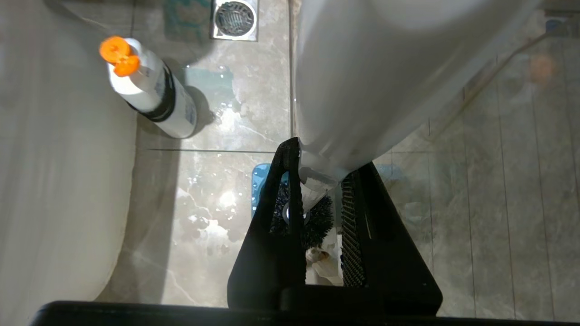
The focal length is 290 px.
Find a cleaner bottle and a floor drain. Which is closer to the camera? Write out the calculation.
Cleaner bottle: pixel (149, 95), depth ≈ 37.4 cm
Floor drain: pixel (235, 17), depth ≈ 62.0 cm
Depths: 37.4 < 62.0
Closer: cleaner bottle
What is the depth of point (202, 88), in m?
0.592
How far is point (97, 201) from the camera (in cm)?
45.3
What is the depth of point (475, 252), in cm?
59.4
